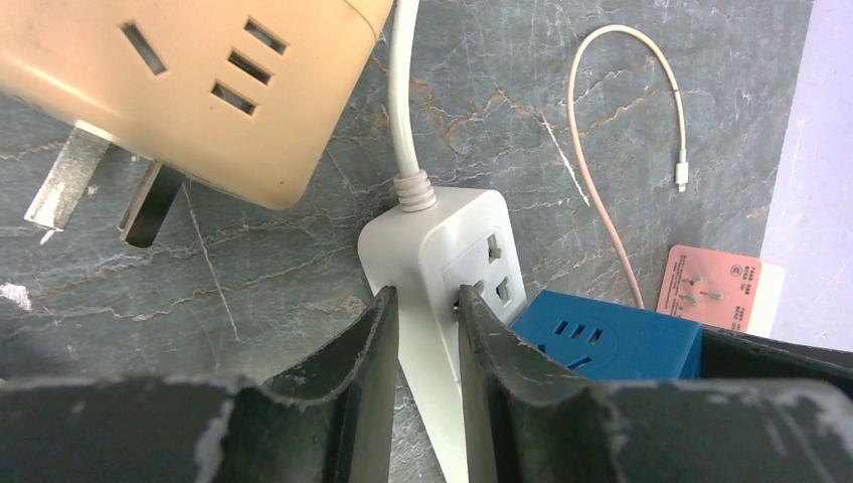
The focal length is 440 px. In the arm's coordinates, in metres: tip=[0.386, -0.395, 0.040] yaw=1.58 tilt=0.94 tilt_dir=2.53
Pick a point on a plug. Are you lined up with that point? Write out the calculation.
Plug: at (617, 342)
Going straight down, the gripper lands at: (427, 297)
Offset right in the image ≈ 0.048 m
Offset up in the image ≈ -0.014 m
Image right, in the arm's axes = (cos(yaw), sin(yaw)) = (cos(1.58), sin(1.58)) = (-0.009, 1.000)
Image up, in the arm's axes = (-sin(yaw), cos(yaw)) = (-1.000, -0.009)
Move = offset right × image right + offset up × image up = 0.048 × (-0.009, 1.000) + (-0.014) × (-1.000, -0.009) = (0.014, 0.048) m
New position = tip + move = (0.386, -0.395) + (0.014, 0.048) = (0.400, -0.347) m
Distance to move = √(0.014² + 0.048²) = 0.050 m
Lined up (within 0.02 m)? 0.050 ≥ 0.02, so no
